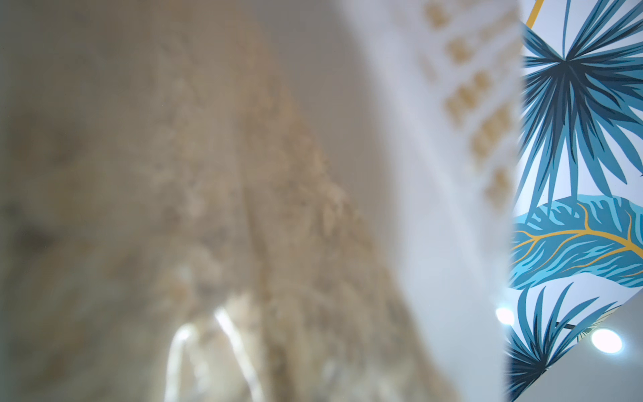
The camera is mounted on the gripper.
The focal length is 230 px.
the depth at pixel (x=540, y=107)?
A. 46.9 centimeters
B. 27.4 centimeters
A

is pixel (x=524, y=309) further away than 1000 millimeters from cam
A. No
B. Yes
A

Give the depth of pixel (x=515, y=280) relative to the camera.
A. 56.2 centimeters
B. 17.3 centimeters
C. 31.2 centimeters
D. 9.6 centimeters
A

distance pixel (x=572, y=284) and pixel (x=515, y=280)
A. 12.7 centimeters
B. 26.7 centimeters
A

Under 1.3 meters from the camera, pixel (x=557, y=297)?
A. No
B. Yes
B

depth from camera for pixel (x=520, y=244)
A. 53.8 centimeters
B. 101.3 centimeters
A

